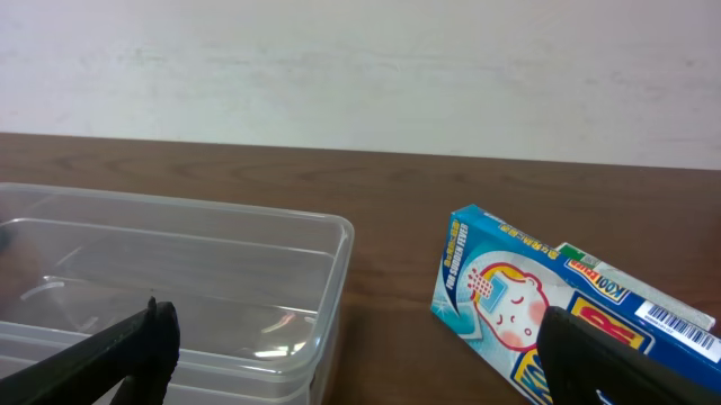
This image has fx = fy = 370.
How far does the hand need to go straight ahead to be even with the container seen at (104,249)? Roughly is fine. 20 centimeters
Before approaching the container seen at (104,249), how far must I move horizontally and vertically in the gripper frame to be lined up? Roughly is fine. Left 22 centimeters; down 10 centimeters
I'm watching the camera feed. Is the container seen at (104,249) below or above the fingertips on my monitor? Above
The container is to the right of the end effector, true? No
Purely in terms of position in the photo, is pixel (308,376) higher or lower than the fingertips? Lower
